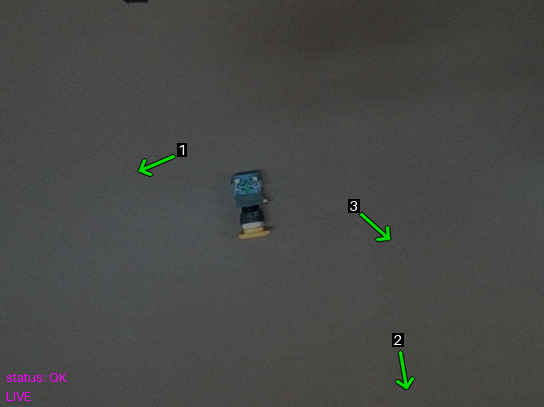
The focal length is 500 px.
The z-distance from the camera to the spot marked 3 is 62.3 cm.
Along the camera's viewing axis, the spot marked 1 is 60.5 cm out.
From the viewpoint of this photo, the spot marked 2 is 63.1 cm away.
